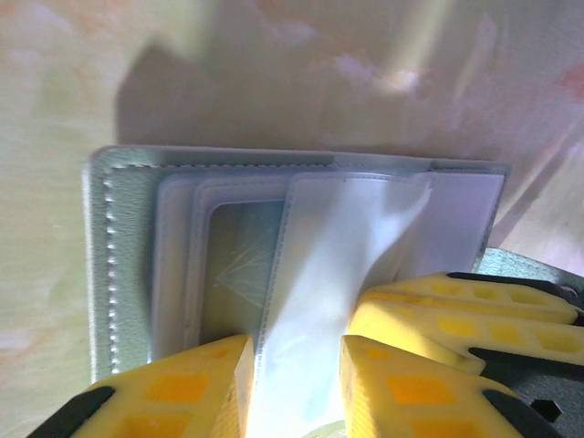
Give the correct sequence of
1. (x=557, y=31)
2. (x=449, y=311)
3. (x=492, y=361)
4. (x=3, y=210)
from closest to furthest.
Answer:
1. (x=3, y=210)
2. (x=492, y=361)
3. (x=449, y=311)
4. (x=557, y=31)

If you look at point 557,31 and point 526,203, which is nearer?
point 557,31

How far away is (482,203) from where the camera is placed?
15.1cm

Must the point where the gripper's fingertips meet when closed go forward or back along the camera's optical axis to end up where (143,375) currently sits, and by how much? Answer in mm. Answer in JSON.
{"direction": "back", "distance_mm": 26}

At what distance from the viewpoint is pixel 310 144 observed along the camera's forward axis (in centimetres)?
9.3

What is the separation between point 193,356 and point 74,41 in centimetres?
6.3

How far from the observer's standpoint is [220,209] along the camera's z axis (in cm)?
7.7

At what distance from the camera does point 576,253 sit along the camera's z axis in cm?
28.7

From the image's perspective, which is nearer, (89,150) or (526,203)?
(89,150)

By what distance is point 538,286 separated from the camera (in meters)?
0.121

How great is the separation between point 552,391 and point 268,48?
0.322ft

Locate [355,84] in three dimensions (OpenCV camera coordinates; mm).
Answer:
(17, -36, 95)

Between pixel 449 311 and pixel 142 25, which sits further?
pixel 449 311

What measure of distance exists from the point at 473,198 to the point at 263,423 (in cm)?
11.5

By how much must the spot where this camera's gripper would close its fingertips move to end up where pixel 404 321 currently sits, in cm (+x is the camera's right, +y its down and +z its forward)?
(3.0, -0.1, 0.4)

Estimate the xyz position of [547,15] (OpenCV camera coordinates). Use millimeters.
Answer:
(98, -78, 137)

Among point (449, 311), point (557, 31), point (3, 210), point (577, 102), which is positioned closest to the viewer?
point (3, 210)

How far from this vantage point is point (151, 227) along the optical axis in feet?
0.239

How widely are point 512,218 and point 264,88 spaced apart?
0.165m

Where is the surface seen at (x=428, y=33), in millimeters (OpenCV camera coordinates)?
(40, -54, 103)

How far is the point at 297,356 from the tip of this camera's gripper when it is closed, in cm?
2.0

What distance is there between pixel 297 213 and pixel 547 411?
7.3 cm

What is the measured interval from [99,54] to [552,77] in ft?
0.590

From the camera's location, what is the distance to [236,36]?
0.073 meters

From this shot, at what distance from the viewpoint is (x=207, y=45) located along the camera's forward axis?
0.070 meters

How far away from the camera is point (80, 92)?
0.061 m

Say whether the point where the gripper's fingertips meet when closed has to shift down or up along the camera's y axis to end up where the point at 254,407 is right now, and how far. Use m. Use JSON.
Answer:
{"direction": "down", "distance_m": 0.027}
